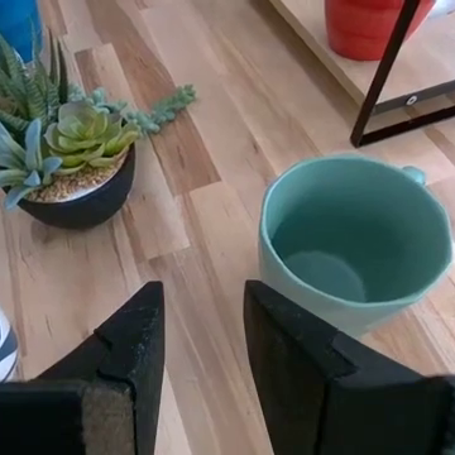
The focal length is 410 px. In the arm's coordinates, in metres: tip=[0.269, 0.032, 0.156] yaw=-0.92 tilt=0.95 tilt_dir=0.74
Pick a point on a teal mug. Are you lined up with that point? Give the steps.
Teal mug: at (354, 240)
Where the gripper would land if it went straight down: (223, 411)
Error right in the picture ~ 0.090 m
Error up in the picture ~ 0.094 m
Picture right, in the arm's axes = (cos(yaw), sin(yaw)) = (cos(-0.92), sin(-0.92)) = (0.606, -0.796)
Picture up, in the arm's axes = (-sin(yaw), cos(yaw)) = (0.796, 0.606)
Move = error right * picture right + error up * picture up = 0.090 * (0.606, -0.796) + 0.094 * (0.796, 0.606) = (0.129, -0.015) m
Target = tip + move = (0.269, 0.032) + (0.129, -0.015) = (0.398, 0.017) m
Distance to move = sqrt(0.129**2 + (-0.015)**2) = 0.130 m
Lined up (within 0.02 m)? 0.130 >= 0.02, so no
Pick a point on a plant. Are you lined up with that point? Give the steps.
Plant: at (61, 145)
Where the gripper would land if it went straight down: (223, 411)
Error right in the picture ~ -0.094 m
Error up in the picture ~ 0.152 m
Picture right, in the arm's axes = (cos(yaw), sin(yaw)) = (cos(-0.92), sin(-0.92)) = (0.606, -0.796)
Picture up, in the arm's axes = (-sin(yaw), cos(yaw)) = (0.796, 0.606)
Move = error right * picture right + error up * picture up = -0.094 * (0.606, -0.796) + 0.152 * (0.796, 0.606) = (0.064, 0.167) m
Target = tip + move = (0.269, 0.032) + (0.064, 0.167) = (0.333, 0.199) m
Distance to move = sqrt(0.064**2 + 0.167**2) = 0.179 m
Lined up (within 0.02 m)? 0.179 >= 0.02, so no
